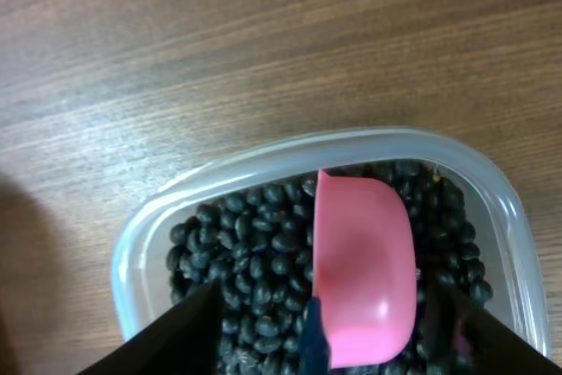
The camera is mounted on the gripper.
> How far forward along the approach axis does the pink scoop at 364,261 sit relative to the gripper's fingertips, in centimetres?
2.9 centimetres forward.
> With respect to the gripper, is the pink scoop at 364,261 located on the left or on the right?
Looks like right.
